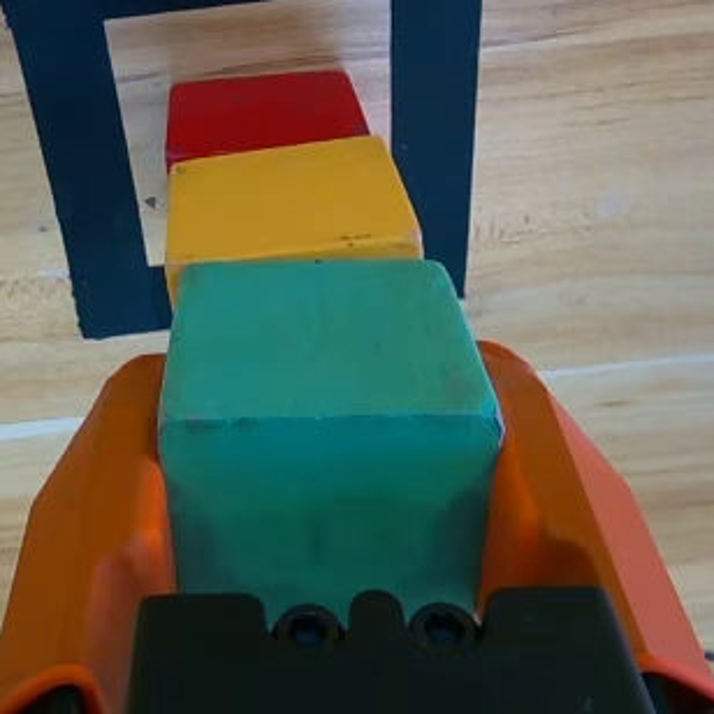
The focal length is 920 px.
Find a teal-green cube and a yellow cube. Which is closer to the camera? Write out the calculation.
Teal-green cube: at (330, 427), depth ≈ 10.7 cm
Yellow cube: at (330, 198), depth ≈ 15.2 cm
Comparison: 10.7 < 15.2
Closer: teal-green cube
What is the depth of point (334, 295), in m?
0.126
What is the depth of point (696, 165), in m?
0.223
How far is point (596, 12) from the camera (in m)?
0.201
